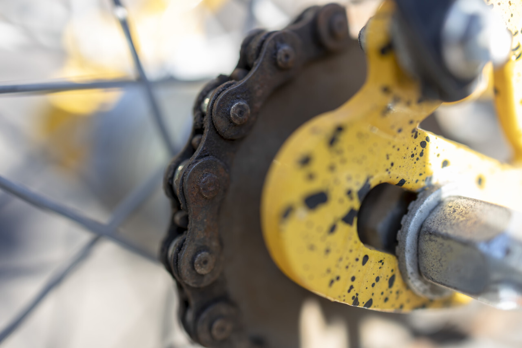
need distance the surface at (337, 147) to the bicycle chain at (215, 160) 2.3 cm.
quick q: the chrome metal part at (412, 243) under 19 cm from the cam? Yes.
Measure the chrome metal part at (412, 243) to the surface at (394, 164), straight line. 1.4 cm.
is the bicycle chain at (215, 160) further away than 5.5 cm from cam Yes.
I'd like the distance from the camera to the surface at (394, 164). 7.7 cm.
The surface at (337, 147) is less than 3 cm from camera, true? No.
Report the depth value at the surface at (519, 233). 7.0 cm.
